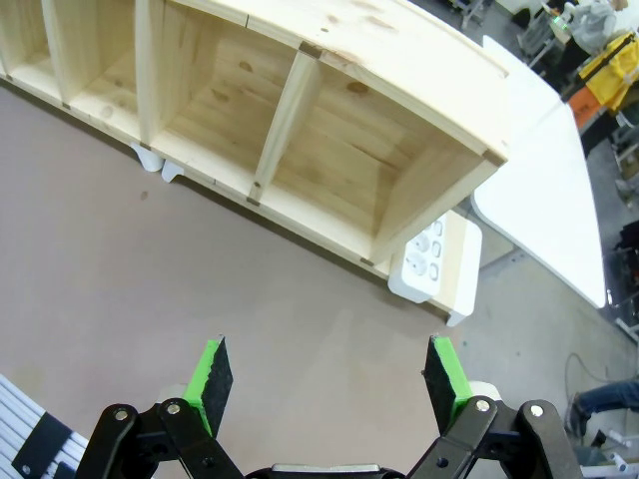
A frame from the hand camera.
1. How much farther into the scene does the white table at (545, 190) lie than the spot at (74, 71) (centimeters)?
about 52.8 cm
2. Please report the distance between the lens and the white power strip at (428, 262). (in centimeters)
about 53.7 cm
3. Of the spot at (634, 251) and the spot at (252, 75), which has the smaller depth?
the spot at (252, 75)
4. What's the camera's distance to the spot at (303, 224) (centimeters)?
about 51.6 cm
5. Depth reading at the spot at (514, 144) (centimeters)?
about 99.2 cm
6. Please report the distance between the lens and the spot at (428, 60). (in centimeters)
about 32.7 cm
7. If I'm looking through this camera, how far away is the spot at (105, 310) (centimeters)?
about 43.1 cm
